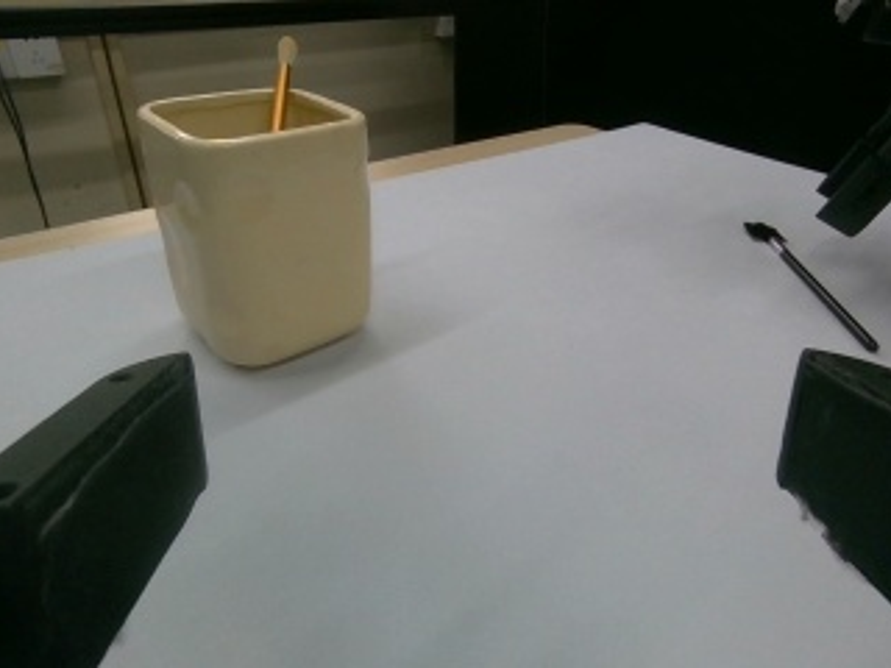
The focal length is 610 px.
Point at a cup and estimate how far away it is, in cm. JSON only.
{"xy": [257, 190], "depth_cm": 23.9}
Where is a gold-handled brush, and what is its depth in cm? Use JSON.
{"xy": [288, 45], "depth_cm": 29.9}
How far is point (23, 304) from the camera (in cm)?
33.3
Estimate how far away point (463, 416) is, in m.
0.268
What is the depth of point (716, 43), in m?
1.122
